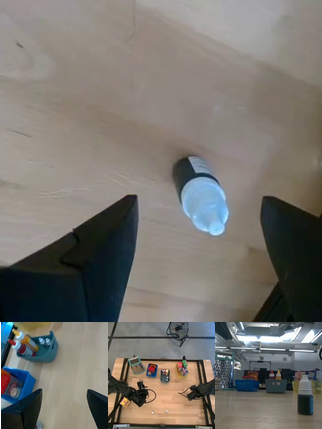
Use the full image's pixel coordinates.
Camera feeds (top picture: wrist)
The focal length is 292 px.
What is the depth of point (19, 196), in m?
0.139
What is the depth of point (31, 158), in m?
0.133
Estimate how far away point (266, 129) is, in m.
0.144
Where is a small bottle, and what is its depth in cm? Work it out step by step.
Location: (200, 194)
Opposite edges: (181, 202), (222, 189)
Span in the image = sqrt((222 - 181)^2 + (202 - 189)^2) = 43 px
True span: about 1.8 cm
Distance = focal length * true span / span in the image = 292 * 1.8 / 43 = 12.2 cm
